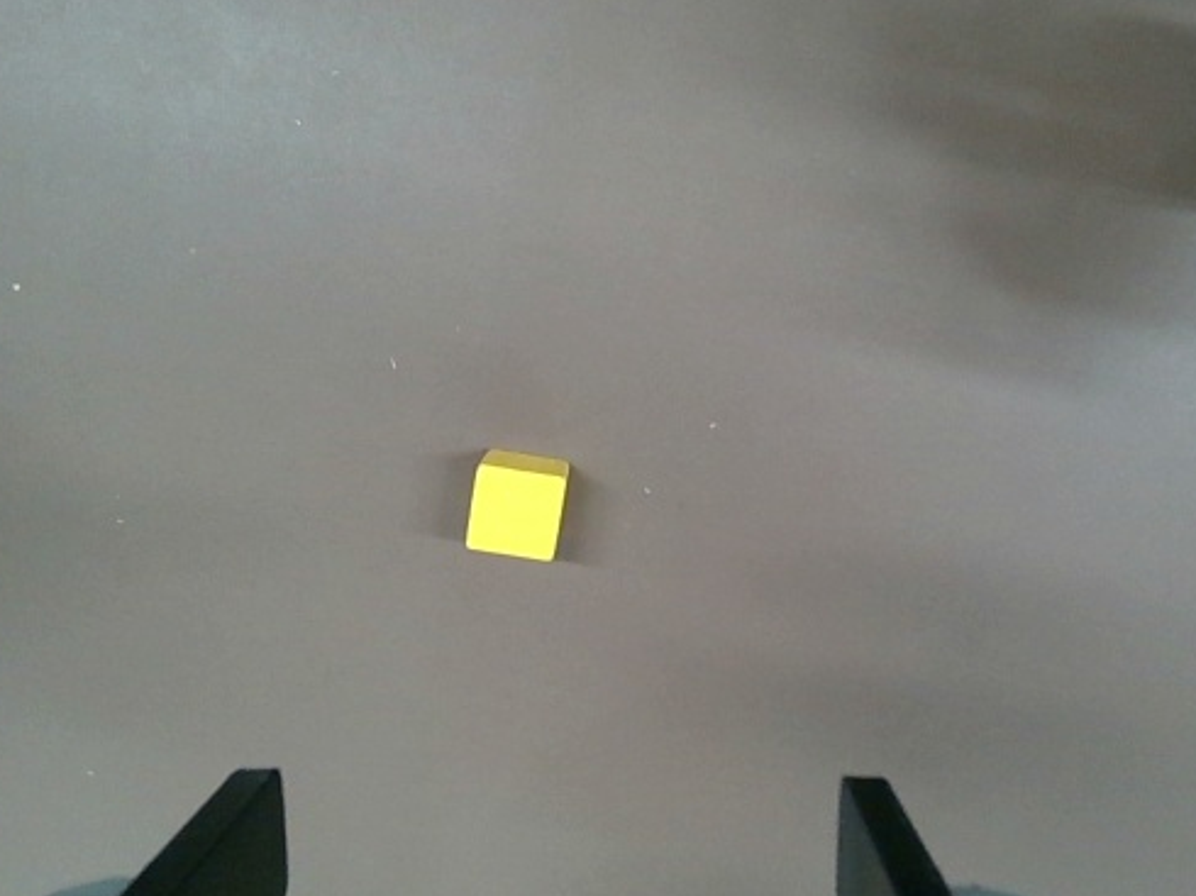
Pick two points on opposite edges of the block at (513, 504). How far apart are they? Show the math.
Physical size ≈ 5.2 cm
Edges: (472, 497), (564, 513)
Size in pixels = √((564 - 472)² + (513 - 497)²) = 93 px
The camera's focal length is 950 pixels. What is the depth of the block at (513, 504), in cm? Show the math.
Distance = focal length · physical size / size in pixels = 950 · 5.2 / 93 = 53.1 cm
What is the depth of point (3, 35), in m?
0.523
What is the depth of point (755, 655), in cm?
59.8
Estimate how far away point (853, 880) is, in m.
0.142
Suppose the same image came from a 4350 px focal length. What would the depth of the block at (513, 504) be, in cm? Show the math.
Distance = focal length · physical size / size in pixels = 4350 · 5.2 / 93 = 243.2 cm
